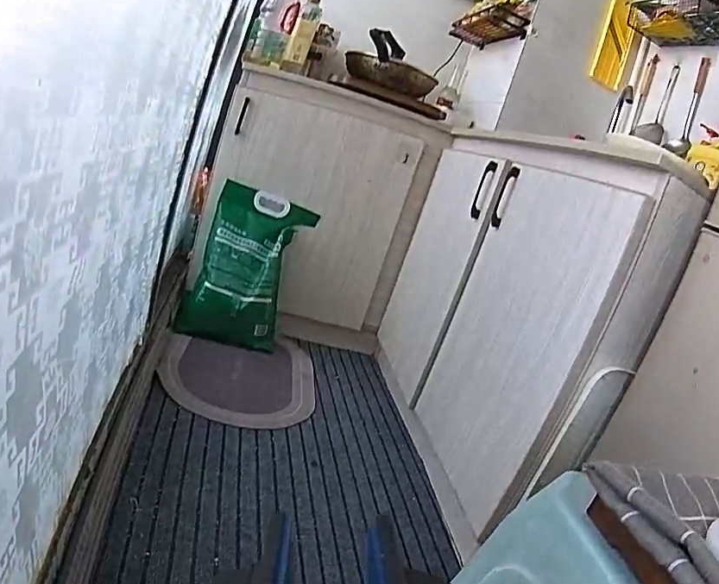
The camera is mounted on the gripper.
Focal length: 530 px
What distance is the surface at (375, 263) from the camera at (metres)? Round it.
Roughly 1.52m
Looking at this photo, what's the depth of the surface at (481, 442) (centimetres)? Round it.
Roughly 87cm
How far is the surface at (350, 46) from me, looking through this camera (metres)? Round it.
Roughly 1.73m
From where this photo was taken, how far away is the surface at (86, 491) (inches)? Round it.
Roughly 22in
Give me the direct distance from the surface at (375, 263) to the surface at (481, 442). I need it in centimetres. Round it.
Roughly 74cm
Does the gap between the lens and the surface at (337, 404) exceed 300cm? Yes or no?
No
